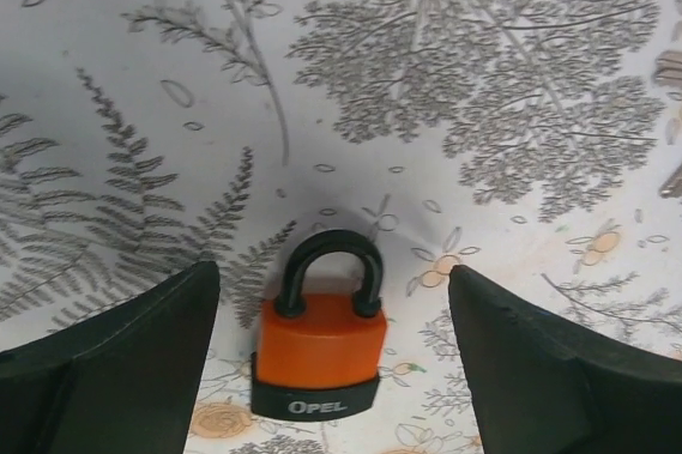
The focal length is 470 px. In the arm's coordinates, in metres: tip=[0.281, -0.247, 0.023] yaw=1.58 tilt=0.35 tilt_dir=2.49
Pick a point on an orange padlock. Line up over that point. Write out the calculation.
Orange padlock: pixel (319, 346)
Going straight down, the gripper lands at: (327, 261)
Gap right in the picture: about -0.006 m
Gap up in the picture: about -0.019 m
Picture right, in the arm's axes = (cos(yaw), sin(yaw)) = (cos(1.58), sin(1.58)) = (-0.009, 1.000)
Picture up, in the arm's axes = (-sin(yaw), cos(yaw)) = (-1.000, -0.009)
Move = gap right * picture right + gap up * picture up = -0.006 * (-0.009, 1.000) + (-0.019) * (-1.000, -0.009) = (0.019, -0.006) m
Target = tip + move = (0.281, -0.247) + (0.019, -0.006) = (0.300, -0.253) m
Distance to move = sqrt(0.019^2 + (-0.006)^2) = 0.01992 m
Lined up to begin with (within 0.02 m)? 0.01992 < 0.02, so yes
